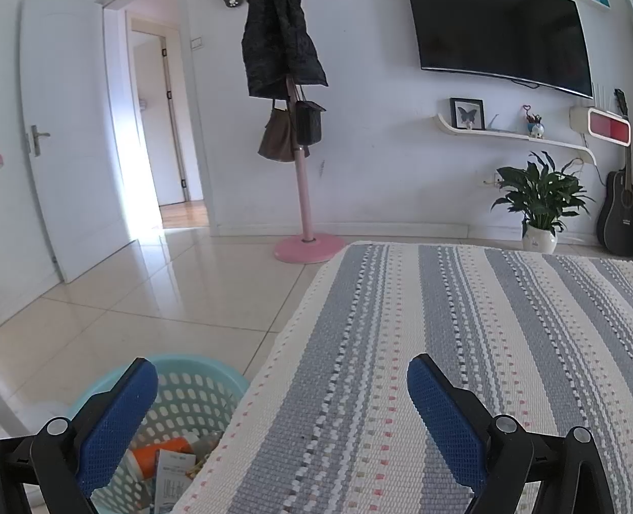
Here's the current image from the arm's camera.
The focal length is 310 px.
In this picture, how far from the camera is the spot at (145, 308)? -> 1.18 metres.
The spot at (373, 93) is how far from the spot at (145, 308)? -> 1.51 metres.
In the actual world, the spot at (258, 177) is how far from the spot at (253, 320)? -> 0.98 metres.
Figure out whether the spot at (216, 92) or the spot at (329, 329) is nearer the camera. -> The spot at (329, 329).
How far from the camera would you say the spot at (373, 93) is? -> 1.45 metres.
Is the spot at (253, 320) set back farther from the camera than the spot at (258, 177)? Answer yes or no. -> No.
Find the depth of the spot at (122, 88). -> 1.89 metres.
